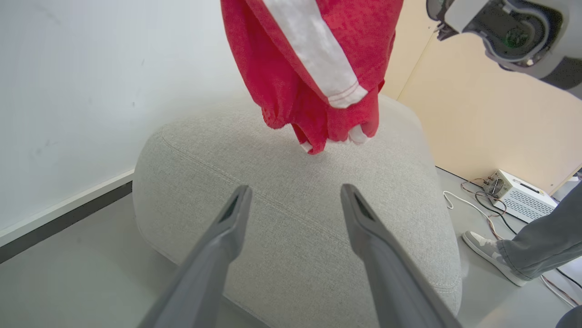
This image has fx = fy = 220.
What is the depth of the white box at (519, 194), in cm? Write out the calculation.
Real size ≈ 22.6 cm
Edge pixels: (510, 214), (526, 182)
Apparent size = √((526 − 510)² + (214 − 182)²) = 36 px
Depth = focal length × real size ÷ apparent size = 220 × 22.6 ÷ 36 = 138.1 cm
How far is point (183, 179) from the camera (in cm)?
32.4
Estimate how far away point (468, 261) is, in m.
0.867
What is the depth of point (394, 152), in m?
0.471
